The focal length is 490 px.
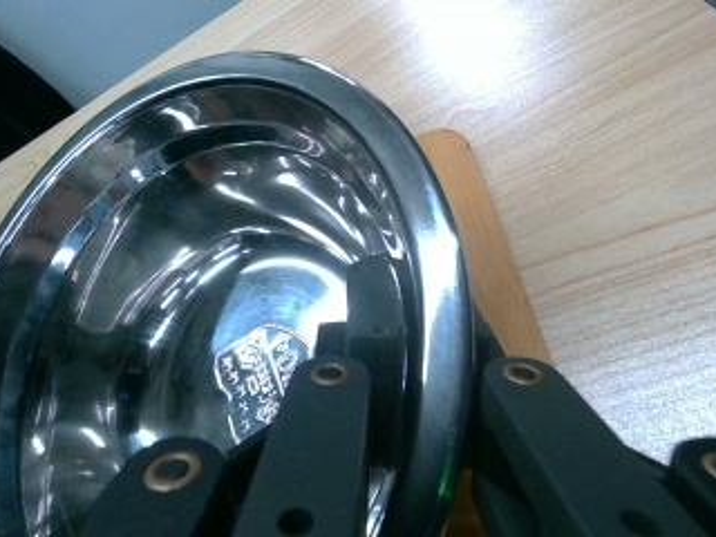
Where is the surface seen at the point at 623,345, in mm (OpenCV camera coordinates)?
(60, 17, 110)

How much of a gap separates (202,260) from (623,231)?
12.8 centimetres

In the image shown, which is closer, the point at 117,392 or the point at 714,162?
the point at 714,162

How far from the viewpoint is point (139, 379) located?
16.0cm

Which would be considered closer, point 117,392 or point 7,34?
point 117,392

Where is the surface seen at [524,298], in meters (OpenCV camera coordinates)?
(0.042, 0.008, 0.124)

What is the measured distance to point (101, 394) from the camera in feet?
0.516

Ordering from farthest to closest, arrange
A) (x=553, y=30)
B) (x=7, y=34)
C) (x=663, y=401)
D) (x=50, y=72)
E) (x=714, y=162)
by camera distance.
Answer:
1. (x=50, y=72)
2. (x=7, y=34)
3. (x=553, y=30)
4. (x=714, y=162)
5. (x=663, y=401)

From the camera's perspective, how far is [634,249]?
4.70 inches

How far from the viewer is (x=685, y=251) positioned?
114 millimetres

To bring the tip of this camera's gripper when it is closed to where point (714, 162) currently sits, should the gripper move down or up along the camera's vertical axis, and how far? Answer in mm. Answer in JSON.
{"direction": "up", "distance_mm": 33}

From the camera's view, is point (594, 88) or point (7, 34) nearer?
point (594, 88)

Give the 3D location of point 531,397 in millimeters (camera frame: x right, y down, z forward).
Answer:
(23, 17, 65)

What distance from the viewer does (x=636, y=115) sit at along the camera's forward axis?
0.139m

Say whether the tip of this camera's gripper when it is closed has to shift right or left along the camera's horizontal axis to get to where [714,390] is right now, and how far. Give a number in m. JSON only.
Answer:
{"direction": "right", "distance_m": 0.064}

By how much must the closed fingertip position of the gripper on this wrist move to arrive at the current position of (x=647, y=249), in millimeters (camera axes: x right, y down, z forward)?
(62, -11, 5)

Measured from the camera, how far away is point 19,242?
0.151m

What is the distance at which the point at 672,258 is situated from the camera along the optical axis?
0.375 feet

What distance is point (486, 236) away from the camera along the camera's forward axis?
0.455 feet

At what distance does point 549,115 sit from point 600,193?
0.118 feet

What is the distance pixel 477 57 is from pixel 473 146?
4.6 centimetres

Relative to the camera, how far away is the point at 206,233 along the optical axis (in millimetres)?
165

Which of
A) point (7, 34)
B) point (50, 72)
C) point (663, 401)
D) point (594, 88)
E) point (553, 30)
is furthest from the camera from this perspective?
point (50, 72)

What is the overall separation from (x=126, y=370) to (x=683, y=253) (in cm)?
16.5

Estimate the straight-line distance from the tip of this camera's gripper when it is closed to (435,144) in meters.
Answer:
0.075

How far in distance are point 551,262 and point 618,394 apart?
37 millimetres

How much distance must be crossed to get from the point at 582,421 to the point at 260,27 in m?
0.292
